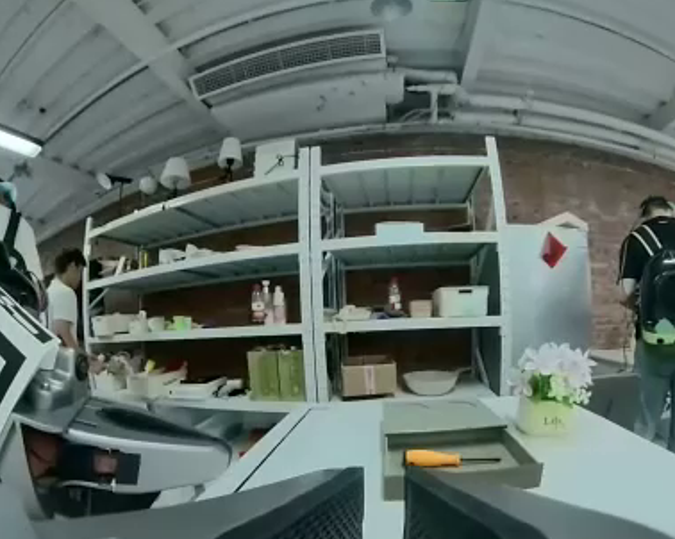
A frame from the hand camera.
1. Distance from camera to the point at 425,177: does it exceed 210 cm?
No.
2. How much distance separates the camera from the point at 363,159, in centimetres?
214 cm.
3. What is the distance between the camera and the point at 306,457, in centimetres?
43 cm.
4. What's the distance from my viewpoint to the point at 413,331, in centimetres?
181 cm.
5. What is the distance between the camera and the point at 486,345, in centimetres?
143 cm.
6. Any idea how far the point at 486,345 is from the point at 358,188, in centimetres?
125 cm.
